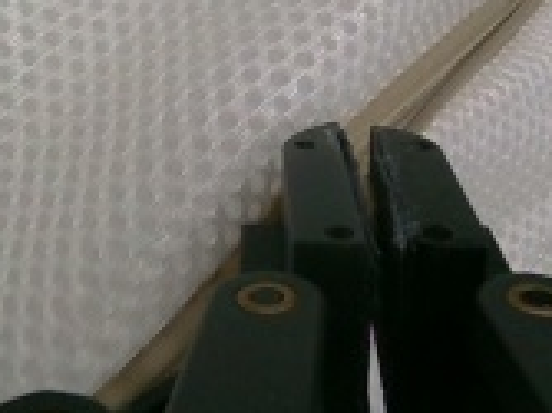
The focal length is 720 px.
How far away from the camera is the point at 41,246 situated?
0.363 feet

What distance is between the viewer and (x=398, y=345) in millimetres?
84

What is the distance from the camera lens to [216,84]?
0.13 meters

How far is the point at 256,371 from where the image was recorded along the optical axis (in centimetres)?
6.5

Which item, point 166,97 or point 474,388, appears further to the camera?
point 166,97

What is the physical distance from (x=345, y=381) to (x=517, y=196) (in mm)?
111

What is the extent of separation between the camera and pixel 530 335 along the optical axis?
68 millimetres

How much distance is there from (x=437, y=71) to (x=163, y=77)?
3.05 inches

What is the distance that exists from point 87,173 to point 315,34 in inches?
2.27

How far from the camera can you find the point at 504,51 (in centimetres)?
19.1

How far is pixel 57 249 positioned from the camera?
0.364 feet

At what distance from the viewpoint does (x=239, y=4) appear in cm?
14.5

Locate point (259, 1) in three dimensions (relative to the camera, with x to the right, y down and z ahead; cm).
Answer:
(-0.3, -4.2, 14.7)

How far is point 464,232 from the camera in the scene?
8.3cm

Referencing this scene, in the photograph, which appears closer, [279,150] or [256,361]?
[256,361]

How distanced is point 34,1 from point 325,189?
0.06 m

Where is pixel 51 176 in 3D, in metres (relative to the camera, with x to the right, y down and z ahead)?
(-0.036, -0.005, 0.116)

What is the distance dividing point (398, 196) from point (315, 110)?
0.176 ft

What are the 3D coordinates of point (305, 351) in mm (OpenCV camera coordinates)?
(3, 13, 67)

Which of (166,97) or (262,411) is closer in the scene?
(262,411)
